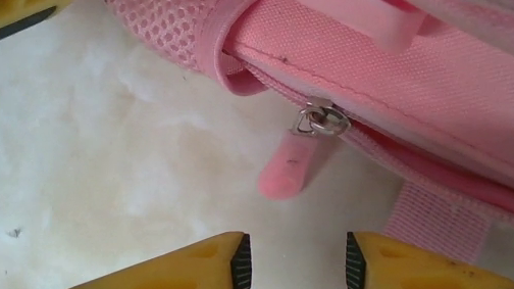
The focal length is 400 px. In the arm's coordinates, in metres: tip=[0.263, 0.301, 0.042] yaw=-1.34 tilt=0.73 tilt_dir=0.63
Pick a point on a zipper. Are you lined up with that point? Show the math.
Zipper: pixel (320, 121)
Spot straight below the gripper: (334, 235)
Error right in the image ≈ 0.002 m
Error up in the image ≈ 0.032 m
Image right, in the arm's axes = (cos(yaw), sin(yaw)) = (cos(-1.34), sin(-1.34)) = (0.229, -0.973)
Image up, in the arm's axes = (-sin(yaw), cos(yaw)) = (0.973, 0.229)
Move = error right × image right + error up × image up = 0.002 × (0.229, -0.973) + 0.032 × (0.973, 0.229) = (0.032, 0.005) m
Target = tip + move = (0.263, 0.301) + (0.032, 0.005) = (0.295, 0.306) m
Length of the move = √(0.032² + 0.005²) = 0.032 m
Lined up (within 0.02 m)? 0.032 ≥ 0.02, so no
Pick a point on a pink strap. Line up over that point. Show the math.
Pink strap: pixel (424, 221)
Spot straight below the gripper: (334, 235)
Error right in the image ≈ 0.027 m
Error up in the image ≈ 0.005 m
Image right, in the arm's axes = (cos(yaw), sin(yaw)) = (cos(-1.34), sin(-1.34)) = (0.229, -0.973)
Image up, in the arm's axes = (-sin(yaw), cos(yaw)) = (0.973, 0.229)
Move = error right × image right + error up × image up = 0.027 × (0.229, -0.973) + 0.005 × (0.973, 0.229) = (0.011, -0.025) m
Target = tip + move = (0.263, 0.301) + (0.011, -0.025) = (0.274, 0.276) m
Length of the move = √(0.011² + (-0.025)²) = 0.027 m
Lined up before moving (within 0.02 m)? 0.027 ≥ 0.02, so no
